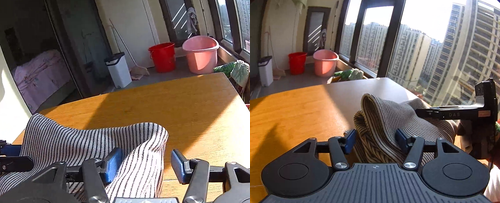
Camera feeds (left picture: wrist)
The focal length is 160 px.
In camera coordinates, the surface at (134, 6) has a depth of 1.93 meters.
Checking the white bin seen at (118, 69) against the pink tub seen at (201, 54), the one with less depth is the pink tub.
The 3D distance between the red bucket seen at (163, 56) and the pink tub seen at (201, 54) comes to 0.52 meters.
A straight line from the white bin seen at (118, 69) to the surface at (171, 26) would be 0.98 meters long.
The camera is separated from the red bucket seen at (163, 56) by 1.90 meters.
